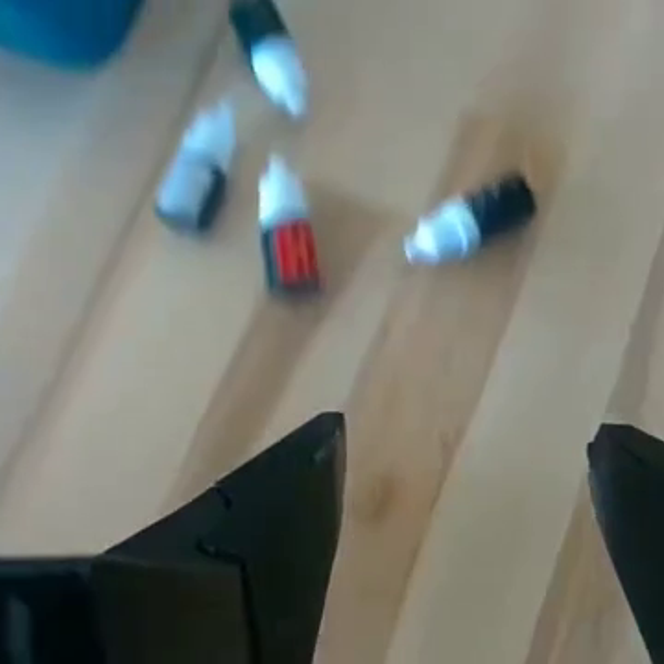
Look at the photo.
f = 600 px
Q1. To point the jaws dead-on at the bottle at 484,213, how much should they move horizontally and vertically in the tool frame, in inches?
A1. You'd move 0.5 in right and 1.0 in up.

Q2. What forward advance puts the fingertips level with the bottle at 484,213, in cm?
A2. Estimated 12.2 cm.

